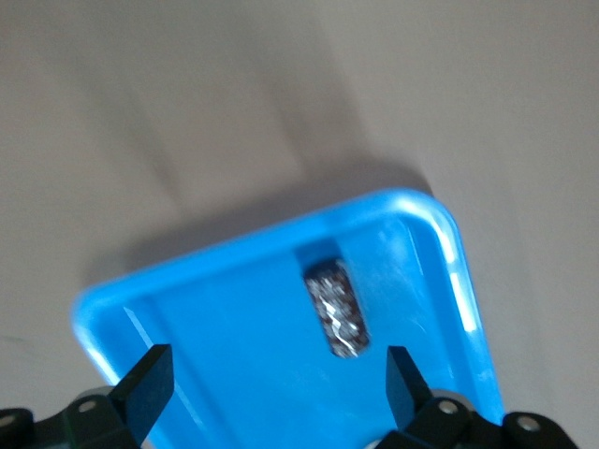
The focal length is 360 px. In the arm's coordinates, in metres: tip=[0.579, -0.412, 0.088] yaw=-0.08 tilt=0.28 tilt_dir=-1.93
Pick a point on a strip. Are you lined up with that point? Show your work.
Strip: pixel (336, 311)
Spot straight below the gripper: (297, 272)
Error right in the picture: about 0.026 m
Error up in the picture: about -0.013 m
Picture right, in the arm's axes = (cos(yaw), sin(yaw)) = (cos(-0.08), sin(-0.08)) = (0.997, -0.080)
Picture up, in the arm's axes = (-sin(yaw), cos(yaw)) = (0.080, 0.997)
Move = error right * picture right + error up * picture up = 0.026 * (0.997, -0.080) + (-0.013) * (0.080, 0.997) = (0.025, -0.015) m
New position = tip + move = (0.579, -0.412) + (0.025, -0.015) = (0.604, -0.427) m
Length of the move = sqrt(0.025^2 + (-0.015)^2) = 0.029 m
Lined up (within 0.02 m)? 0.029 >= 0.02, so no
